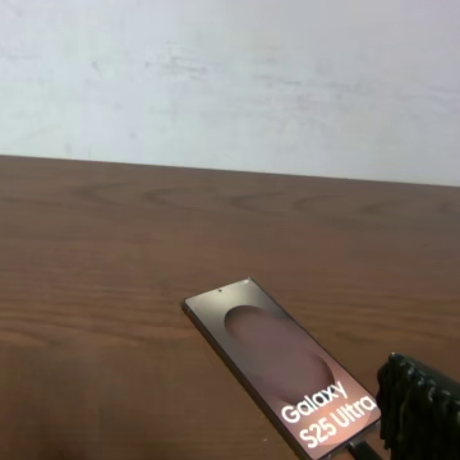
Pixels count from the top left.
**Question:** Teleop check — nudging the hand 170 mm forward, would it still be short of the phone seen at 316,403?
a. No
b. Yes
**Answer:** a

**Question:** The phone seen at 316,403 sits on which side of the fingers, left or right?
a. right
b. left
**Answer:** a

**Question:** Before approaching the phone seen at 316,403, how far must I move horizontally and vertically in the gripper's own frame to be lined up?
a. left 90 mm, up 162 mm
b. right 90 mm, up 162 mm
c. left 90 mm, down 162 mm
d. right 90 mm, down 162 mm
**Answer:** d

